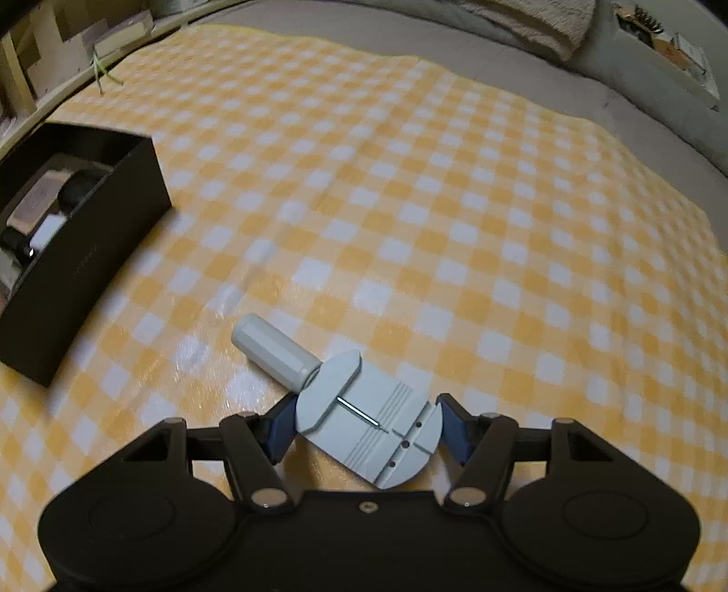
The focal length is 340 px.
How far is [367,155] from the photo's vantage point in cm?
26.1

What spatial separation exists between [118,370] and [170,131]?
248mm

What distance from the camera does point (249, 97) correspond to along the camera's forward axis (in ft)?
0.973

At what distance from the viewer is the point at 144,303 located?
18.1 centimetres

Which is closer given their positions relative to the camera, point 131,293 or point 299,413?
point 299,413

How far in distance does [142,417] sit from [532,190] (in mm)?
331

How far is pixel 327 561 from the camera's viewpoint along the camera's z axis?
0.134 ft

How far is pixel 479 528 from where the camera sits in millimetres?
47

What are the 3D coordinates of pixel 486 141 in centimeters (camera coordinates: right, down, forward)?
(11.1, -17.0, 28.6)

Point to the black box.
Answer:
(82, 219)

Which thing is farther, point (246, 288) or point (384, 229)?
point (384, 229)

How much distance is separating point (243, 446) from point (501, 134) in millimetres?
352

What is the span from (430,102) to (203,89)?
26.8 cm

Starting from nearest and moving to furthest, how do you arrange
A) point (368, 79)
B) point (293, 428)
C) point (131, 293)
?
point (293, 428) → point (131, 293) → point (368, 79)

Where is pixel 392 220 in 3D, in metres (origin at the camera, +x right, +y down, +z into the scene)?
(0.014, -0.066, 0.228)

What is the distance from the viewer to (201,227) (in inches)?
8.37

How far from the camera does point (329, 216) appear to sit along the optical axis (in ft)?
0.737

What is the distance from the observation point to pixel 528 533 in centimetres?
4.3
